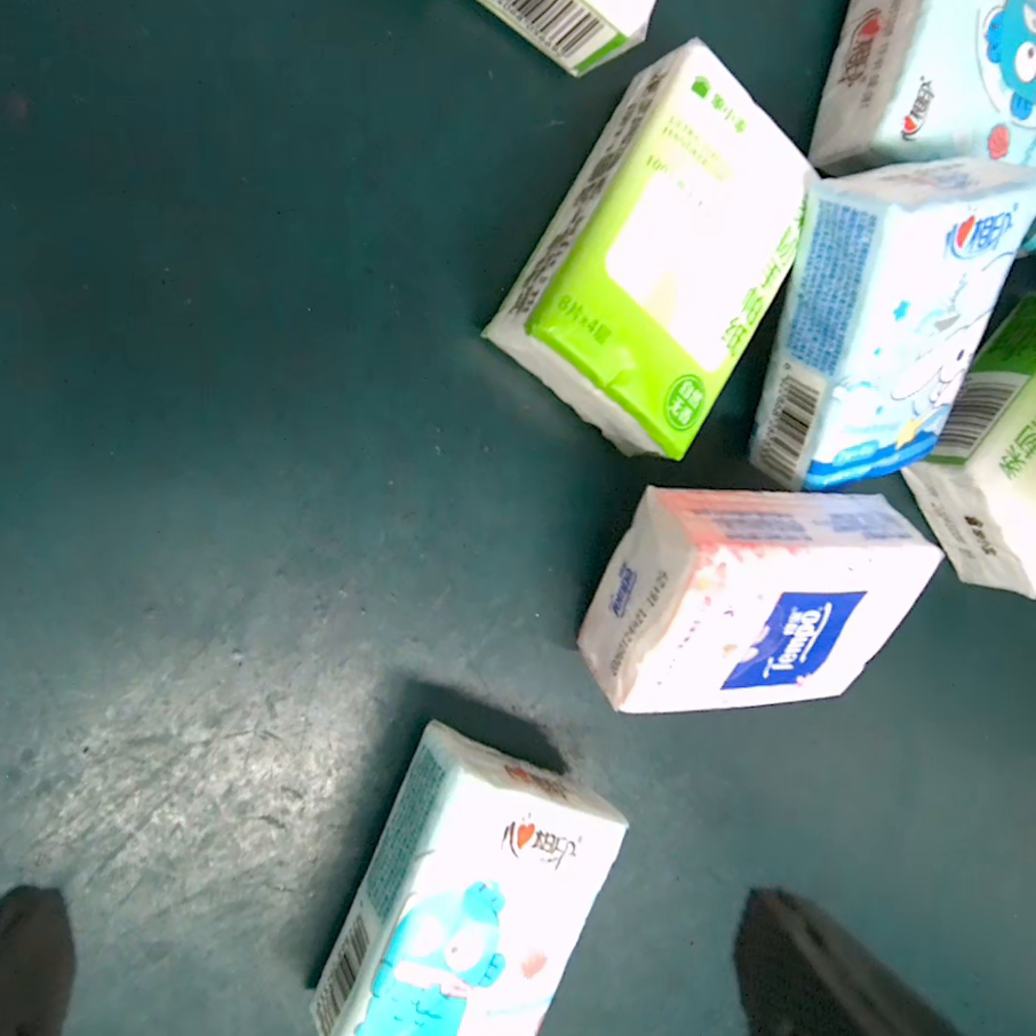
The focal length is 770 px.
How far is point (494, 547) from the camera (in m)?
0.195
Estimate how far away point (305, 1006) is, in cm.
19.6
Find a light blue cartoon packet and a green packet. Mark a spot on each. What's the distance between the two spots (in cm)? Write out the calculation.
Light blue cartoon packet: at (499, 842), depth ≈ 17.6 cm
Green packet: at (651, 279), depth ≈ 16.8 cm
Difference across the image ≈ 12.3 cm
Depth difference = 17.6 − 16.8 = 0.8 cm
Total distance = √(difference across the image² + depth difference²) = √(12.3² + 0.8²) = 12.3 cm
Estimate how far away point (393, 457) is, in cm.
18.3
